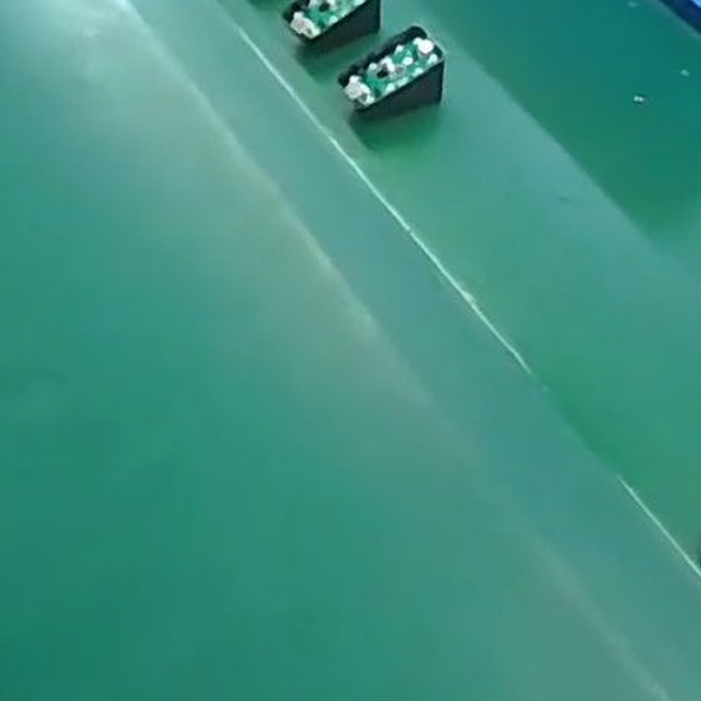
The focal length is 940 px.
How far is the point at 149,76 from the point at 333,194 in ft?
0.571

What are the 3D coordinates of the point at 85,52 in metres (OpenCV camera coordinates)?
(-0.181, -0.209, 0.692)

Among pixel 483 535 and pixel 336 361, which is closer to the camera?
pixel 483 535

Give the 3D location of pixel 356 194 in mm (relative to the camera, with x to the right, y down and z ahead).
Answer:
(6, -99, 598)

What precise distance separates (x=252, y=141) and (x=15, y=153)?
0.147 metres

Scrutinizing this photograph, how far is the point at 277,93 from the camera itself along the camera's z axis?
66.2 cm

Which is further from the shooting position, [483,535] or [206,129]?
[206,129]

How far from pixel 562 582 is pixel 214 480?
187mm

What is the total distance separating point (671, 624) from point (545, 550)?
7.0cm

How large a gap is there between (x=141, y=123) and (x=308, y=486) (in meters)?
0.289

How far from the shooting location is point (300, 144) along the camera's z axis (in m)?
0.626

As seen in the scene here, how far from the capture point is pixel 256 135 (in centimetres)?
63.2

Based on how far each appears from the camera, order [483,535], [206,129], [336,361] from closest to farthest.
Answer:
[483,535], [336,361], [206,129]

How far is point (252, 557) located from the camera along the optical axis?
48.1 centimetres

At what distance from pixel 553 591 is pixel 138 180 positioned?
35.9 centimetres

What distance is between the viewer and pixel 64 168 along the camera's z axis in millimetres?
624

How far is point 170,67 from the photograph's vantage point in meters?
0.680

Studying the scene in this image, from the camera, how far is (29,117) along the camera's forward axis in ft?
2.139

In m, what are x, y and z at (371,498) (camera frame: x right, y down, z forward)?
(0.013, 0.076, 0.487)

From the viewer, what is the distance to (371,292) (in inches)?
21.85

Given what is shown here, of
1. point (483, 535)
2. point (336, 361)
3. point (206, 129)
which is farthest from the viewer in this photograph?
point (206, 129)

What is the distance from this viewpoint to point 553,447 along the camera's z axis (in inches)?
18.84
